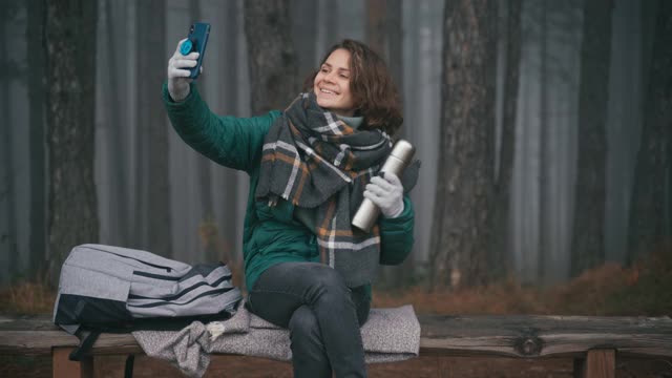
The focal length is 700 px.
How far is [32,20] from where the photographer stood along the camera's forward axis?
9742 millimetres

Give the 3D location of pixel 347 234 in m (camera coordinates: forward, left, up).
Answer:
(3.00, -0.05, -0.20)

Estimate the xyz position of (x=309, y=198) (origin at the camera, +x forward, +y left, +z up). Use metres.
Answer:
(3.02, 0.12, -0.04)

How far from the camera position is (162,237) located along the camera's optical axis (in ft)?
37.0

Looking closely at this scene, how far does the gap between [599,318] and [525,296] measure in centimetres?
324

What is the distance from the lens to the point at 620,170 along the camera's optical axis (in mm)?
13062

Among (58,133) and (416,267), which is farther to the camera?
(416,267)

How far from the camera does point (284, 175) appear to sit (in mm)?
3006

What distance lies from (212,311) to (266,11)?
152 inches

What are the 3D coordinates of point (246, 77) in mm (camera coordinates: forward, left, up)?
(14180, 1824, 2272)

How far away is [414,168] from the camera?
321 centimetres

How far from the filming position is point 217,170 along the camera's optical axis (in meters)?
14.2

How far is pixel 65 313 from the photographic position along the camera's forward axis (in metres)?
2.92

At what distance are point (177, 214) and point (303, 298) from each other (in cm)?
1216

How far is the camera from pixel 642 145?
867 centimetres

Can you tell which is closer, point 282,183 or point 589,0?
point 282,183

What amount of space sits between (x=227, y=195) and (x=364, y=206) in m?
10.6

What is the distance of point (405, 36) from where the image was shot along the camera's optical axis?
15141 mm

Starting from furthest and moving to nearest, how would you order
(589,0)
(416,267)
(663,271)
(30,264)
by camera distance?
(416,267)
(589,0)
(30,264)
(663,271)

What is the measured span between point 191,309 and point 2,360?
257 centimetres

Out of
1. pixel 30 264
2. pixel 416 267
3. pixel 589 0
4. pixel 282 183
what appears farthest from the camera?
pixel 416 267

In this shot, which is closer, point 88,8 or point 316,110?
point 316,110

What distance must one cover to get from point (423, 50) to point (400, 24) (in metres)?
3.96
